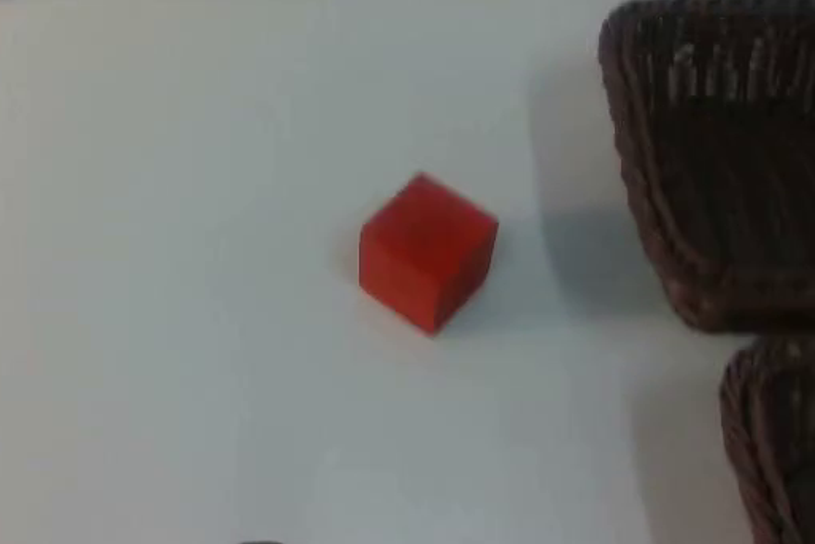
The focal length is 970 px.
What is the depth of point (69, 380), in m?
0.49
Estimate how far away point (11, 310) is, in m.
0.51
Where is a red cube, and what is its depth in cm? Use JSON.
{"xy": [428, 244], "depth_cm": 46.5}
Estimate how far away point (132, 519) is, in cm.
44.7
